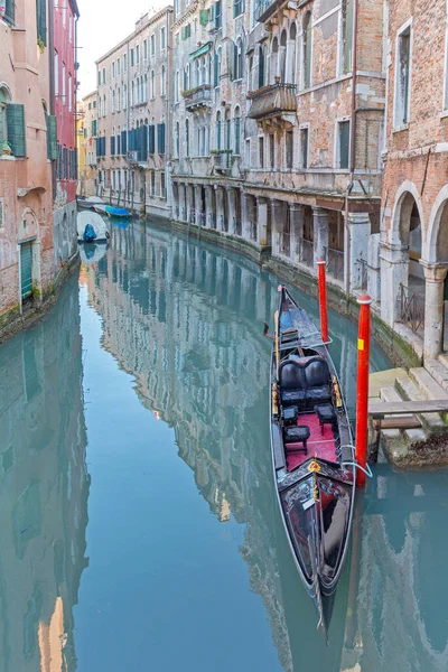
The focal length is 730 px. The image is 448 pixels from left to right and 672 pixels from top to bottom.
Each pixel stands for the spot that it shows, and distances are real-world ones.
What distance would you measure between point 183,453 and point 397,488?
2861 millimetres

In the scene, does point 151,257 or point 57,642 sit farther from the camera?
point 151,257

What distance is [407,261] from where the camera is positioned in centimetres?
1304

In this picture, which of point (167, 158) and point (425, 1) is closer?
point (425, 1)

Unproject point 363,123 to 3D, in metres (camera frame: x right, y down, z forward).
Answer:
(3.05, -4.64, 16.05)

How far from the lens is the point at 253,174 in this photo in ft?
86.8

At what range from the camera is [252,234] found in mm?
28609

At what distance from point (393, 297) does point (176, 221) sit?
2907 cm

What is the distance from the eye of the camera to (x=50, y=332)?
52.1 ft

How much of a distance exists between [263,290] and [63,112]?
9.68 meters

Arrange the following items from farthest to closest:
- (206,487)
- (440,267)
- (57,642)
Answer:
1. (440,267)
2. (206,487)
3. (57,642)

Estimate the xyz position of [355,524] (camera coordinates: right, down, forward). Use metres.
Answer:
(1.35, 1.93, 7.50)

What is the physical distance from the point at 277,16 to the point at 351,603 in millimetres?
19543

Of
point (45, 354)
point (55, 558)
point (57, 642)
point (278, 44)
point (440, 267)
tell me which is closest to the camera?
point (57, 642)

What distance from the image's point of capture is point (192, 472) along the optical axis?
8.99 meters

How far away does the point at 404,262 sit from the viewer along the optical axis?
13.1m

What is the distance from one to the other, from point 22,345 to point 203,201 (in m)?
24.6

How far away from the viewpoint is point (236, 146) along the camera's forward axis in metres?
29.5

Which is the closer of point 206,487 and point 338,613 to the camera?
point 338,613

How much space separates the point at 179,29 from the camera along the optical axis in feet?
127

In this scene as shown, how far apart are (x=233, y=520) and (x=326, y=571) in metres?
2.28

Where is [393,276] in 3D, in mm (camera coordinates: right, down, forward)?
(3020, -1067, 13062)

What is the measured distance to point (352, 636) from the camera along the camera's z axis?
5852 mm
